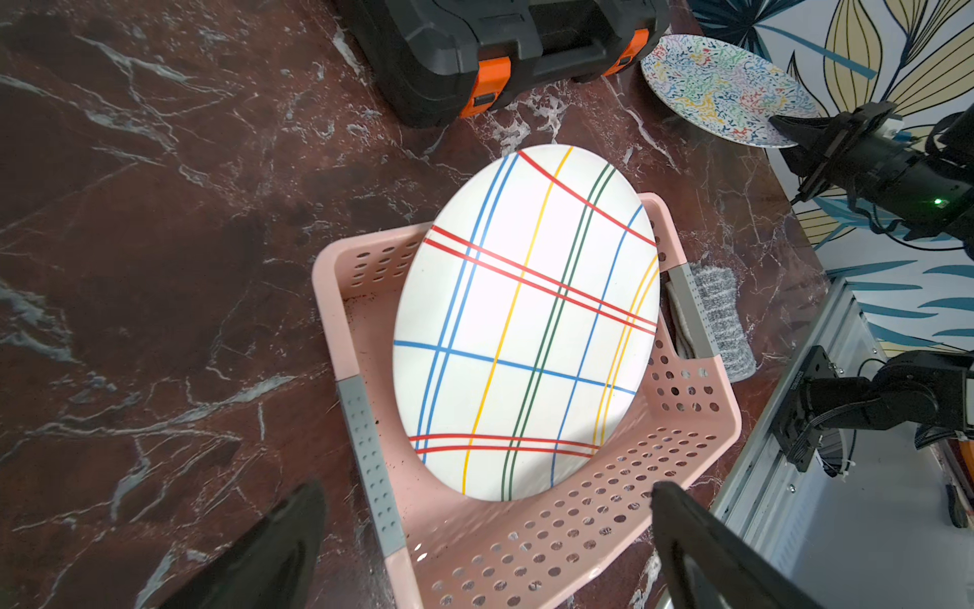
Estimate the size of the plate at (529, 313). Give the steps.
Actual span ≈ 24.6 cm
Edge pixels: (482, 499), (570, 146)
Span in the image = sqrt((570 - 482)^2 + (499 - 146)^2) = 364 px
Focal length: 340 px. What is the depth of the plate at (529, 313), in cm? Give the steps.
Distance = focal length * actual span / span in the image = 340 * 24.6 / 364 = 23.0 cm
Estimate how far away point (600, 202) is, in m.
0.27
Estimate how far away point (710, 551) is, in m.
0.07
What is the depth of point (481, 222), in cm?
21.6
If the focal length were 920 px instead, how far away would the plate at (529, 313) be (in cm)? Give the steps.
Distance = focal length * actual span / span in the image = 920 * 24.6 / 364 = 62.2 cm
